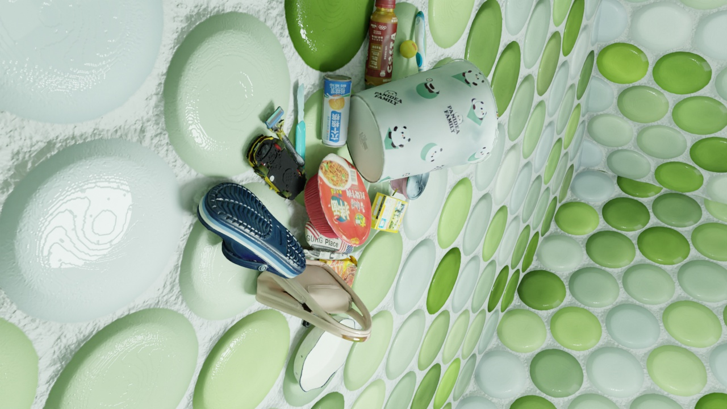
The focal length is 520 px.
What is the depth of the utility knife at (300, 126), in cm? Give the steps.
Edge pixels: (302, 83), (302, 159)
Physical size parallel to the image plane ≈ 14.6 cm
Apparent size = 159 − 83 = 76 px
Distance = focal length × physical size ÷ apparent size = 520 × 14.6 ÷ 76 = 99.9 cm
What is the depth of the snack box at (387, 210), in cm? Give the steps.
Edge pixels: (392, 196), (380, 230)
Physical size parallel to the image plane ≈ 9.2 cm
Apparent size = √((392 − 380)² + (230 − 196)²) = 36 px
Distance = focal length × physical size ÷ apparent size = 520 × 9.2 ÷ 36 = 132.9 cm
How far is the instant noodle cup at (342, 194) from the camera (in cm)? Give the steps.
Edge pixels: (337, 155), (337, 238)
Physical size parallel to the image plane ≈ 17.0 cm
Apparent size = 238 − 155 = 83 px
Distance = focal length × physical size ÷ apparent size = 520 × 17.0 ÷ 83 = 106.5 cm
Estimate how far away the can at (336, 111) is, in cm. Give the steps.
Edge pixels: (337, 75), (334, 147)
Physical size parallel to the image plane ≈ 14.2 cm
Apparent size = √((337 − 334)² + (147 − 75)²) = 72 px
Distance = focal length × physical size ÷ apparent size = 520 × 14.2 ÷ 72 = 102.6 cm
